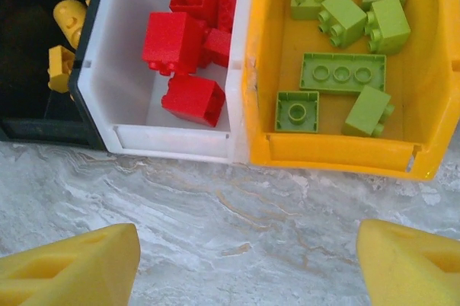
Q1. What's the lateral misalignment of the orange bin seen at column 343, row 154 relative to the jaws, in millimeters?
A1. right by 64 mm

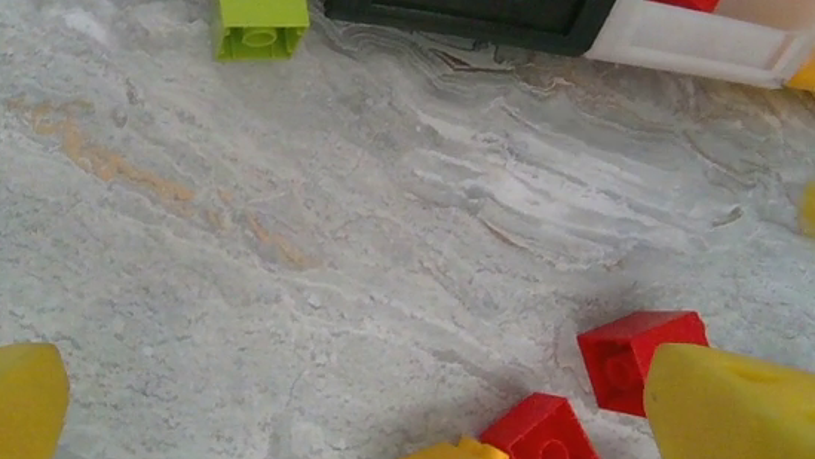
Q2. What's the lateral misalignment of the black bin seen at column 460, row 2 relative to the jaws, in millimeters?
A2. right by 42 mm

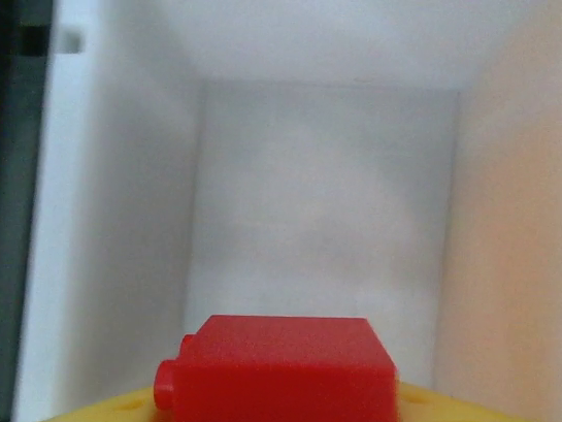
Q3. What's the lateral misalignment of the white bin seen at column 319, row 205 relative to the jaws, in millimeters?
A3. right by 19 mm

